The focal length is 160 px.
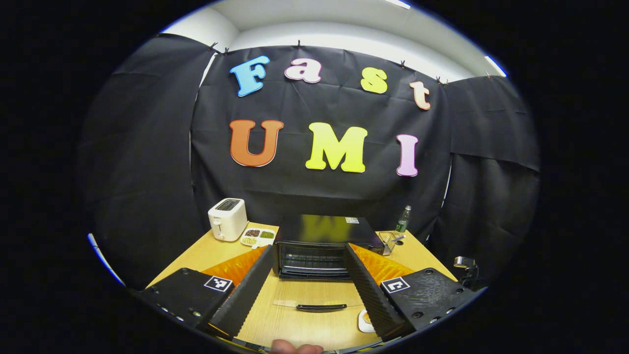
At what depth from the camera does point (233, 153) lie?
0.785m

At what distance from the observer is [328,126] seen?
80.4 centimetres

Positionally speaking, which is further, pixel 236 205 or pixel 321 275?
pixel 236 205

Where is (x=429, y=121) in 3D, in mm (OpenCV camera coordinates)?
(788, -461, 768)

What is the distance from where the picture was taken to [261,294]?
1.098ft

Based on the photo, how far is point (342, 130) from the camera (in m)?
0.813

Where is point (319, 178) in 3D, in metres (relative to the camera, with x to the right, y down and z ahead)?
(0.034, -0.016, 0.849)

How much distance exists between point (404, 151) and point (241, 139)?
94.4 centimetres

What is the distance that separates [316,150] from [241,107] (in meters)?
0.524

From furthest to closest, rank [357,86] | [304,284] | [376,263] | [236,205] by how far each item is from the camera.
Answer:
[357,86] > [236,205] > [304,284] > [376,263]

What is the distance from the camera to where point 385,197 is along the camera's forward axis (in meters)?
0.869

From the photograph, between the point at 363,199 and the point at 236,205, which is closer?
the point at 236,205

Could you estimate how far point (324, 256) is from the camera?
50.2 centimetres

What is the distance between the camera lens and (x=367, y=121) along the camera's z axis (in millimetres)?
809

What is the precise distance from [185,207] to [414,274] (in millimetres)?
1018

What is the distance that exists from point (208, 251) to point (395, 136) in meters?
1.162

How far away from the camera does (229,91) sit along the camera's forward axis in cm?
69.3

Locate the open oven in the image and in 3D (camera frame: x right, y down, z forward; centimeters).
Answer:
(314, 248), at (0.5, 20.2, 38.3)
